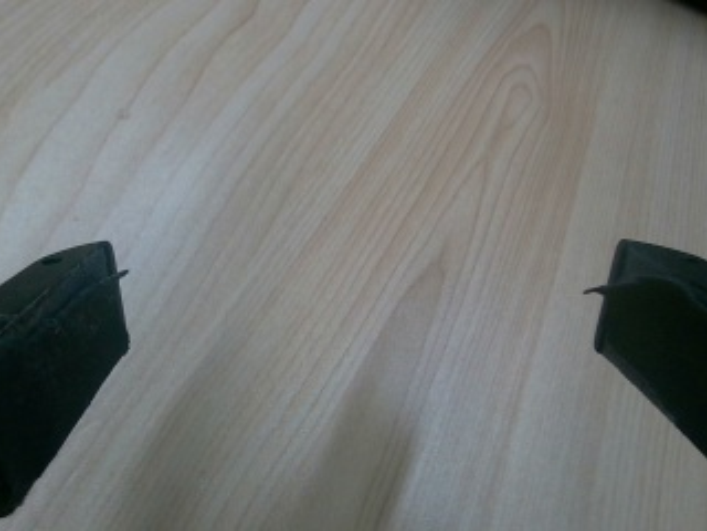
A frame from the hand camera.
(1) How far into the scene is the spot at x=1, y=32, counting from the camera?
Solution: 153 millimetres
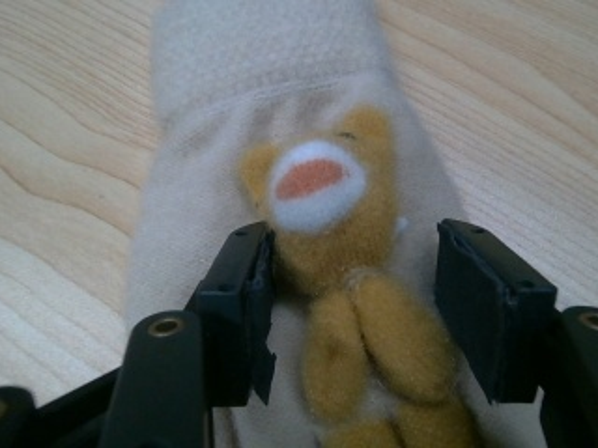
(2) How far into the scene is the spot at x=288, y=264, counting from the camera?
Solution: 90 millimetres
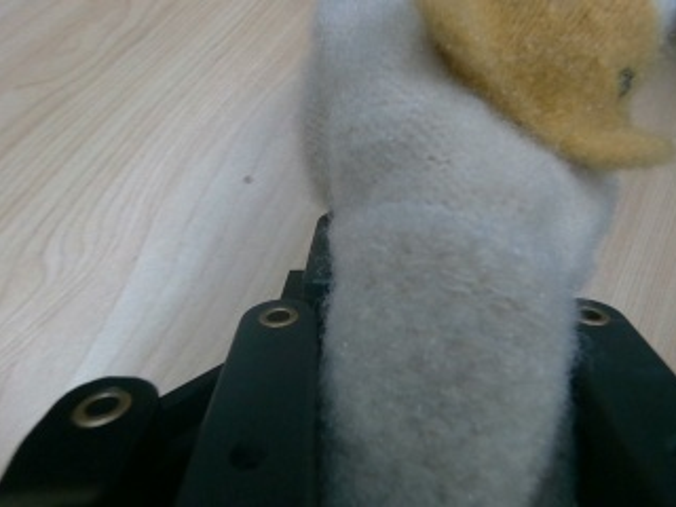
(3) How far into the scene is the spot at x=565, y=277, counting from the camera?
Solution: 73 millimetres
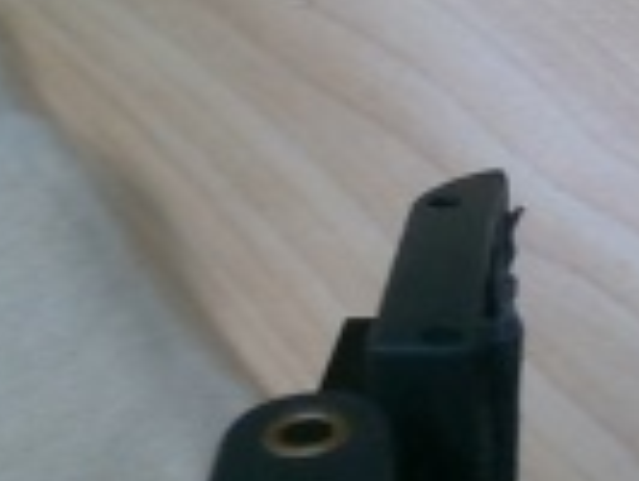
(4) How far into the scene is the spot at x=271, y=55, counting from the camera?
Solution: 225 millimetres
